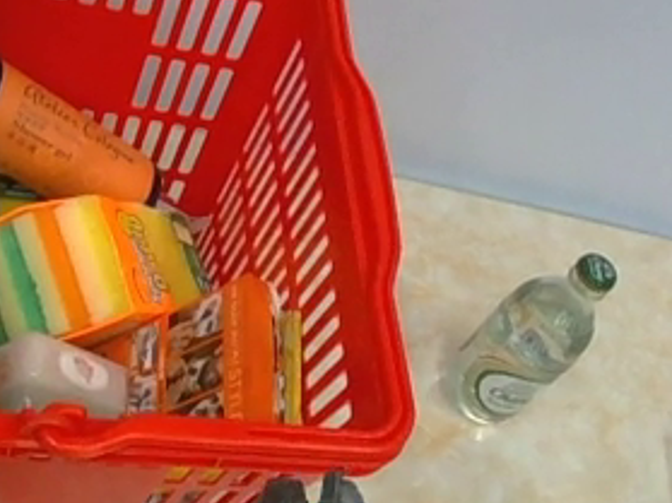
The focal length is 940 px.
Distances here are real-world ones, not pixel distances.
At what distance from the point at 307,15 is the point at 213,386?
0.718ft

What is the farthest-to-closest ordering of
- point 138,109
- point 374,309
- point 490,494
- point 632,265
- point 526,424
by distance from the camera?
point 632,265 > point 526,424 > point 490,494 > point 138,109 > point 374,309

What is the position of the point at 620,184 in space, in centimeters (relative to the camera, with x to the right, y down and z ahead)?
(25.9, -5.9, 88.3)

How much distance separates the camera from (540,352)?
63.6 cm

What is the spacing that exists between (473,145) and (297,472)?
0.508 metres

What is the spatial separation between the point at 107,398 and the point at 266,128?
0.193 meters

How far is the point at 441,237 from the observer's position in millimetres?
818

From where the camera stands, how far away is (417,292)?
76.8 cm

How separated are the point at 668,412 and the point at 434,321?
8.60 inches

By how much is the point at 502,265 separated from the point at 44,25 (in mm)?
433

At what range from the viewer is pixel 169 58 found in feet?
1.927

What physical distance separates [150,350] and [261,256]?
3.35 inches

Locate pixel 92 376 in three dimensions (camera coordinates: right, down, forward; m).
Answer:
(-0.128, 0.066, 0.488)

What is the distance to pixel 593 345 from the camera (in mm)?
803

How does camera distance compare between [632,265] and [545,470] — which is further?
[632,265]

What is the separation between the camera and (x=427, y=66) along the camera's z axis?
76.7 centimetres

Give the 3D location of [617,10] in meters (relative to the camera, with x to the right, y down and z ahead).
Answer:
(0.209, -0.177, 0.734)

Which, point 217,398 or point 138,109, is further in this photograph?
point 138,109

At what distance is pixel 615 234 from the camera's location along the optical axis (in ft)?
2.964

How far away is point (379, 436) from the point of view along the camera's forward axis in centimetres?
37.9

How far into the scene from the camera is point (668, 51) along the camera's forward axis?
768mm

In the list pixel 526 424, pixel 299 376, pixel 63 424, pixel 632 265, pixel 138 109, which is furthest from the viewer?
pixel 632 265

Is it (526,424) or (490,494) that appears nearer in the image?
(490,494)
